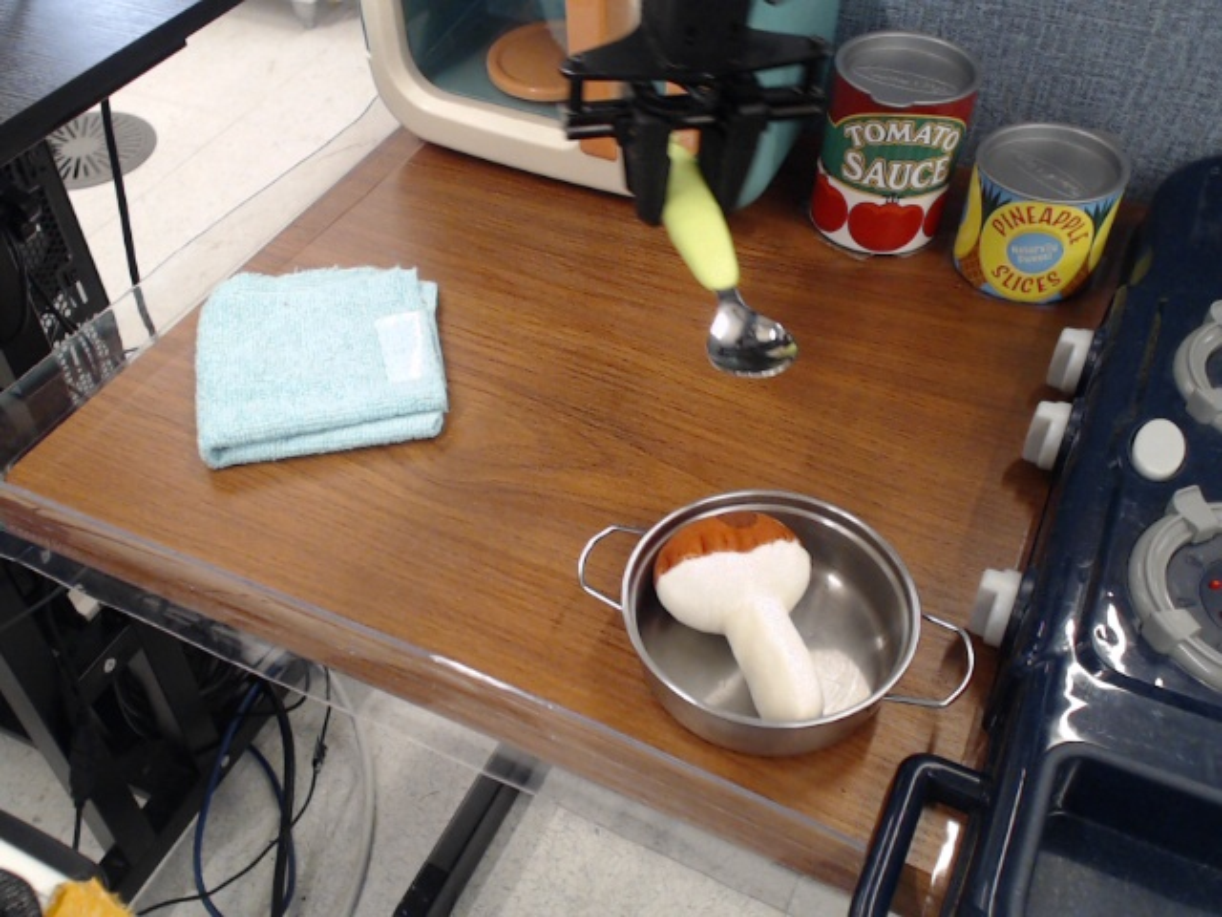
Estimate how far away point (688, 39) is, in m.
0.414
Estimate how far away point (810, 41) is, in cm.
44.7
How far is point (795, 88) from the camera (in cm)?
45.6
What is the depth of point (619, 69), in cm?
42.2
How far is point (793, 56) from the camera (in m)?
0.438
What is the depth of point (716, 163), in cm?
46.8
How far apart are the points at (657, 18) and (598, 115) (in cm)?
4.1
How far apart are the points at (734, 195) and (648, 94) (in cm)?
5.9
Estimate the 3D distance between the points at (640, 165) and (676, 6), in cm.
6.1
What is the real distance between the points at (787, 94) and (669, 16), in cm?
6.3
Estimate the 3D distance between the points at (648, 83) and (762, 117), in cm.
4.6
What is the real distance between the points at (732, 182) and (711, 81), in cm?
4.8
